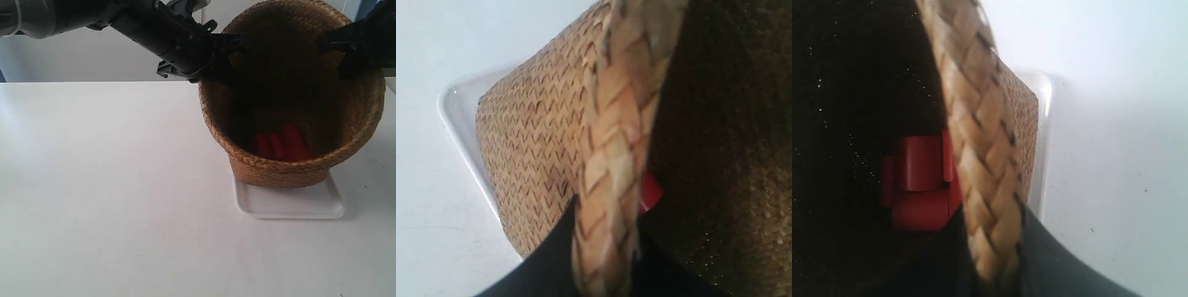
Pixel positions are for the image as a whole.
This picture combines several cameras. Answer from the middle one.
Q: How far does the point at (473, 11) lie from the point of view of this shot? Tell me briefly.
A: The camera sees the point at (473, 11) at a depth of 0.362 metres.
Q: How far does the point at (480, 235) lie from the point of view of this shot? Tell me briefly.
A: The camera sees the point at (480, 235) at a depth of 0.296 metres.
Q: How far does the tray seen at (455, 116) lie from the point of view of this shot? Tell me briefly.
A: The camera sees the tray seen at (455, 116) at a depth of 0.311 metres.
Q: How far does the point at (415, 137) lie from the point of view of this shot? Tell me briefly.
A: The camera sees the point at (415, 137) at a depth of 0.294 metres.
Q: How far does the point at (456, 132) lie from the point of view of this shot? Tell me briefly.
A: The camera sees the point at (456, 132) at a depth of 0.307 metres.
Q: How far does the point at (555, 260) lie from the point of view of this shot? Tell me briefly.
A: The camera sees the point at (555, 260) at a depth of 0.073 metres.
